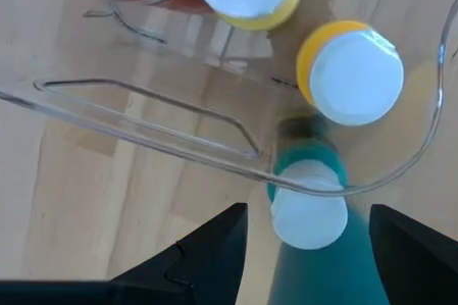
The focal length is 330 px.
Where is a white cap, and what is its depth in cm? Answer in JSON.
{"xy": [357, 71], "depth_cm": 9.3}
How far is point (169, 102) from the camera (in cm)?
20.3
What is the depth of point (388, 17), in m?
0.181
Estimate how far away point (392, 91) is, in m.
0.095
